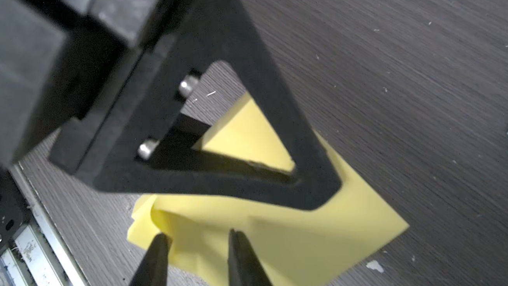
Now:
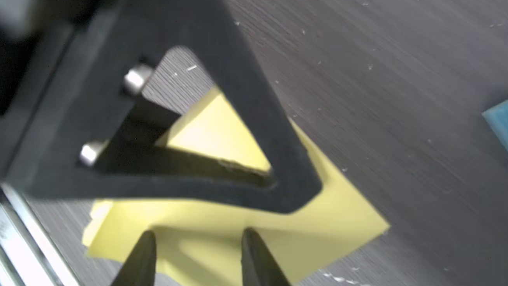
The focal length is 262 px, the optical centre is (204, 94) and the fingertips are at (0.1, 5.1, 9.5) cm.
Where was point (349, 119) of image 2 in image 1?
[368, 141]
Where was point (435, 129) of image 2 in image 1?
[459, 150]
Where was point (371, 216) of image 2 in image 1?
[390, 214]
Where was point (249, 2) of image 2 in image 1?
[264, 31]
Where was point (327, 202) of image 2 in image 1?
[347, 200]
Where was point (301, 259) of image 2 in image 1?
[323, 262]
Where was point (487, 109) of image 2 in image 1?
out of view
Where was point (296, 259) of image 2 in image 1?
[316, 261]
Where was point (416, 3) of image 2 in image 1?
[427, 27]
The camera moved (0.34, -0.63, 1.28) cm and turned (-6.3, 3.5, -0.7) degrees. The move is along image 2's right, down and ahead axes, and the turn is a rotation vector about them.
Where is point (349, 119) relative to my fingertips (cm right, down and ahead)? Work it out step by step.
In image 1: (368, 141)
Lens distortion: small
Corrected for the turn = (368, 141) rotated by (6.3, -3.5, 0.7) degrees = (344, 112)
Disparity in y = 112 - 119 = -7 px, too small to triangulate
Depth by eye ≈ 21.6 cm
Right of the camera = (x - centre x) · depth / focal length = (349 - 204) · 21.6 / 262 = 12.0 cm
Down from the camera = (y - centre y) · depth / focal length = (119 - 94) · 21.6 / 262 = 2.1 cm
From the fingertips = (right, down, depth) - fingertips = (12.0, 2.1, 21.6) - (0.1, 5.1, 9.5) = (11.9, -3.0, 12.1) cm
If I closed now, would that point be between the fingertips? no
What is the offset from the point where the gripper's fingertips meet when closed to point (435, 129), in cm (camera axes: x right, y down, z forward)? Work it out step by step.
In image 1: (459, 150)
Lens distortion: small
Corrected for the turn = (459, 150) rotated by (6.3, -3.5, 0.7) degrees = (425, 121)
Disparity in x = 425 - 435 = -10 px
Pixels from centre = 425 - 204 = 221 px
Depth = (focal length · move right - pixels from centre · move ahead) / disparity = (262 · 0.34 - 221 · 1.28) / (-10) = (89.08 - 282.88) / (-10) = -193.8 / (-10) = 19.4 cm
Right of the camera ≈ 17.3 cm
Down from the camera ≈ 2.4 cm
From the fingertips = (right, down, depth) - fingertips = (17.3, 2.4, 19.4) - (0.1, 5.1, 9.5) = (17.2, -2.7, 9.9) cm
If I closed now, would that point be between the fingertips? no
